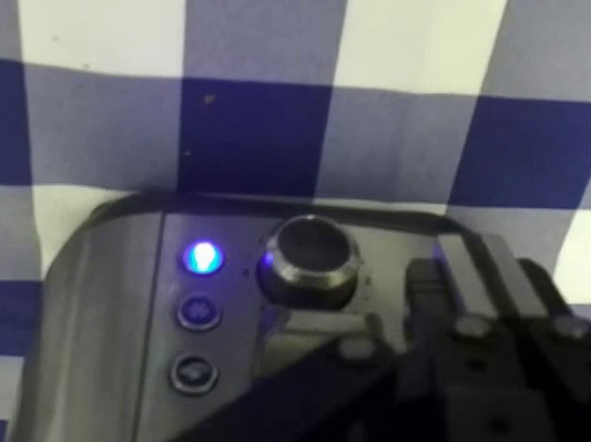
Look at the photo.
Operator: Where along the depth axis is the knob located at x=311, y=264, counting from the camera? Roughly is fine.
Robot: Around 8 in.
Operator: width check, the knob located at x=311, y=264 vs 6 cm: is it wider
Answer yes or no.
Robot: No.
